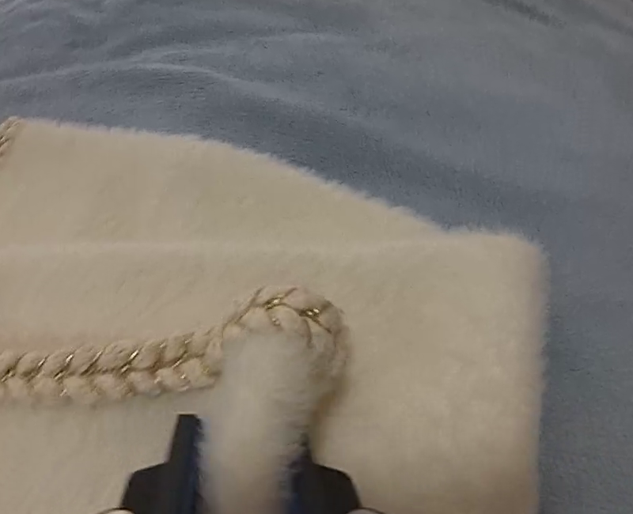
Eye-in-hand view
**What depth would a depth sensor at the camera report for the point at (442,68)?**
26.0 centimetres.

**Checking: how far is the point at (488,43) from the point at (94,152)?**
24.6 centimetres.

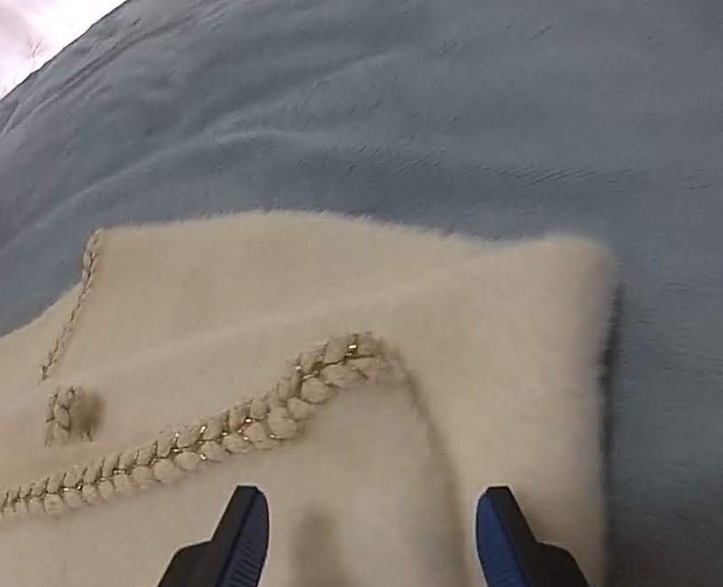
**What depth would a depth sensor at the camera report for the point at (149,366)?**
20.6 centimetres.

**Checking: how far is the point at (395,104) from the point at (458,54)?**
5.0 centimetres.

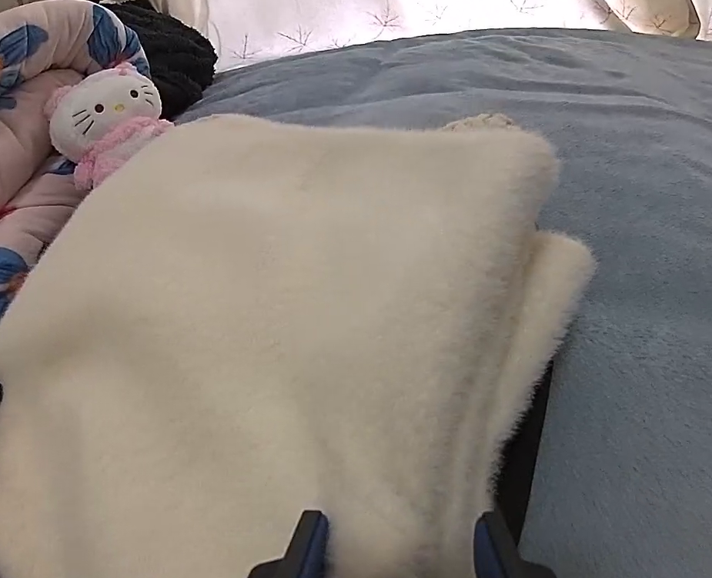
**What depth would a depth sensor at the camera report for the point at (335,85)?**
66.4 centimetres.

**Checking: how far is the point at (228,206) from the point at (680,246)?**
27.0 centimetres.

